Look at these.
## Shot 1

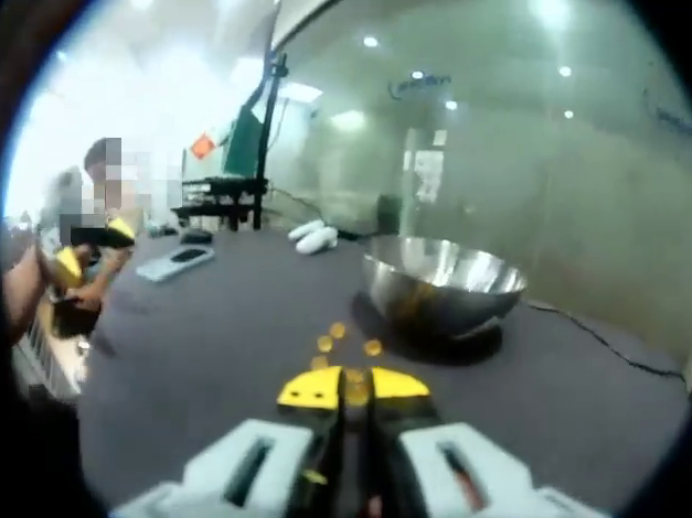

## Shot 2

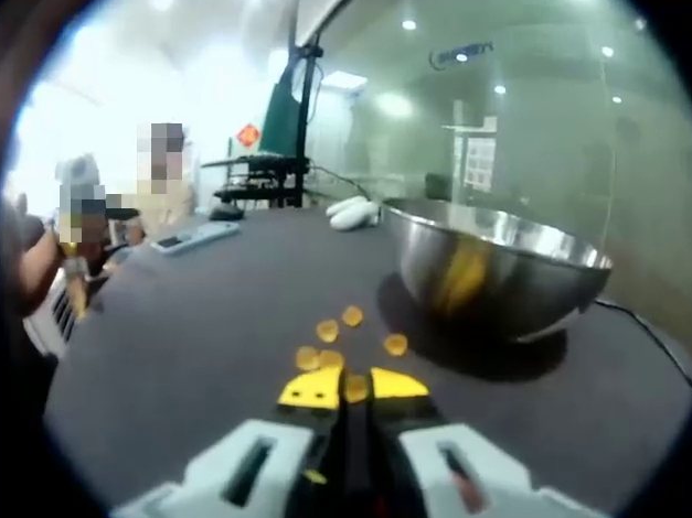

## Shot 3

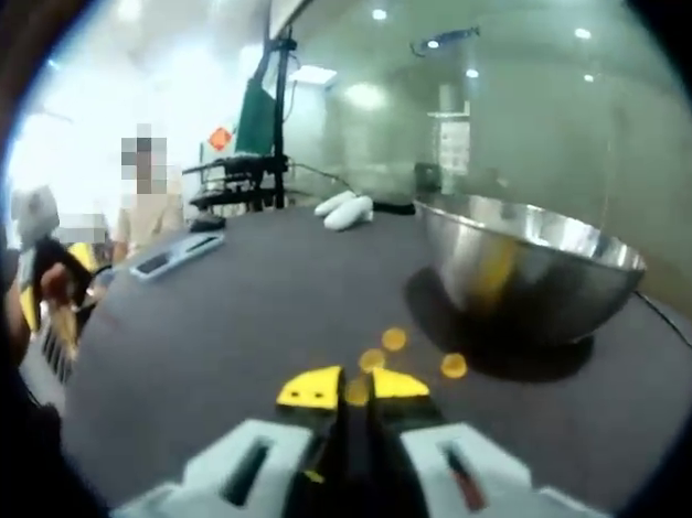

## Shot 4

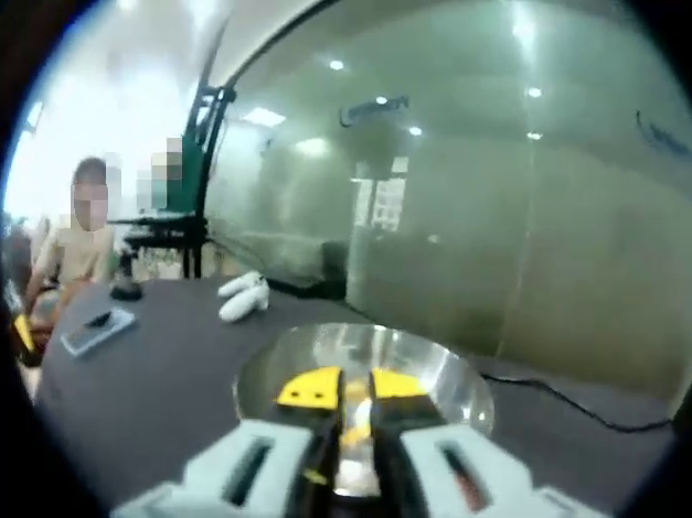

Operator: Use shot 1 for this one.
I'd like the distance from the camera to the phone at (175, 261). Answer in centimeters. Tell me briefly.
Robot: 34.4 cm.
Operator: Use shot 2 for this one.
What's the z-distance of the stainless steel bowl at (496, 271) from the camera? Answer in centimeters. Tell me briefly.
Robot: 8.6 cm or so.
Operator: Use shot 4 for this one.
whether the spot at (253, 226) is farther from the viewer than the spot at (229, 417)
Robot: Yep
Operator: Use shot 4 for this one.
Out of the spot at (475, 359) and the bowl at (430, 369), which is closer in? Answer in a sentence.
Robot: The bowl at (430, 369) is the nearer one.
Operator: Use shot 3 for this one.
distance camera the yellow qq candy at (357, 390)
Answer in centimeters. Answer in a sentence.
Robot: That's 11.3 cm.
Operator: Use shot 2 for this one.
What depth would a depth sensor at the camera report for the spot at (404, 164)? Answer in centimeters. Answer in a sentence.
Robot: The spot at (404, 164) sits about 71.3 cm away.
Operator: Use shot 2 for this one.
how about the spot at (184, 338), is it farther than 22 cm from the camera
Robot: Nope
